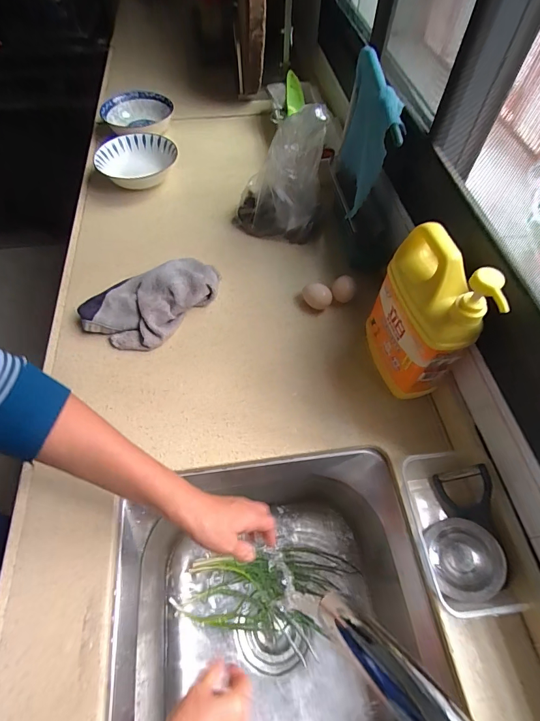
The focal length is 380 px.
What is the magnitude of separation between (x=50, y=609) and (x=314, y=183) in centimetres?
76.3

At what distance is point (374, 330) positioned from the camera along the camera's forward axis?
1.897ft

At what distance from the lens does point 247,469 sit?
537 millimetres

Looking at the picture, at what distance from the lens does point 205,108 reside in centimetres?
117.0

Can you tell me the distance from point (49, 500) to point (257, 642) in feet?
1.23

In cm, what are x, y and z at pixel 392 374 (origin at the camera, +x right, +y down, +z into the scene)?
(17.6, 2.0, 53.9)

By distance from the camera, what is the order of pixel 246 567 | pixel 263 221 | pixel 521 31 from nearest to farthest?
pixel 521 31 < pixel 246 567 < pixel 263 221

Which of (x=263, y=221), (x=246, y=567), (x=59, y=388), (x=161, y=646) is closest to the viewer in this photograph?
(x=59, y=388)

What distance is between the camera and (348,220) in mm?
697

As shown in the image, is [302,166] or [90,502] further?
[302,166]

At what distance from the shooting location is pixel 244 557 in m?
0.44

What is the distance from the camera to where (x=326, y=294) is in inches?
25.61

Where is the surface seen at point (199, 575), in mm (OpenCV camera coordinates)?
(-114, 345, 604)

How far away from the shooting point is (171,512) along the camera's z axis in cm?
39.5

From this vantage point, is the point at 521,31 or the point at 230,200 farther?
the point at 230,200

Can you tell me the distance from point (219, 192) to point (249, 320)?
340mm

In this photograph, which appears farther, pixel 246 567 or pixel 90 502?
pixel 246 567

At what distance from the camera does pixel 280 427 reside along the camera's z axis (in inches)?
21.85

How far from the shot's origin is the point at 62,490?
1.630 ft

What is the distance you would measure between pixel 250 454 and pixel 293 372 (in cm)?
15.6

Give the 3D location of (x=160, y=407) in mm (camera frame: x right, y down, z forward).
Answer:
(-166, 71, 566)

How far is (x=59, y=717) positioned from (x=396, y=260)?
0.63 meters

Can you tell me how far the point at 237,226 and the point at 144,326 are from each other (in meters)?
0.32
